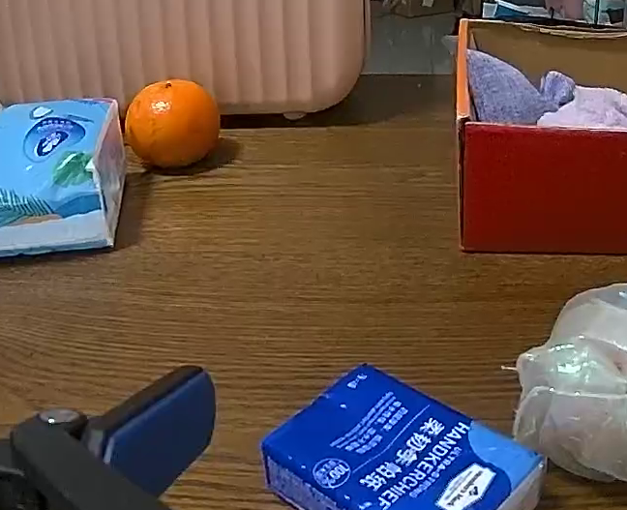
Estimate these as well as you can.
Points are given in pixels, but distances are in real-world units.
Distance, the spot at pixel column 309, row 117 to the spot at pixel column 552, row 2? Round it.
Looks like 247 cm.
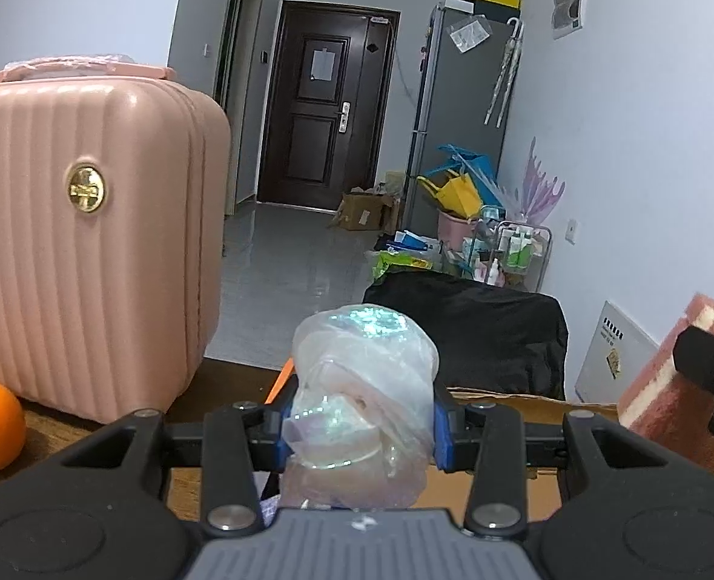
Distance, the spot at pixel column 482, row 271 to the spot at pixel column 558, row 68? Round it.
Looks like 105 cm.
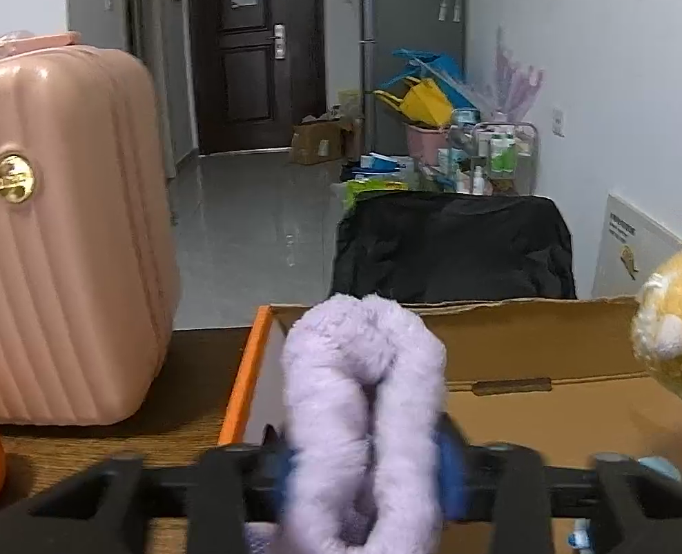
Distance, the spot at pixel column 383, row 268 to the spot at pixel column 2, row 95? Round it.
Looks like 94 cm.
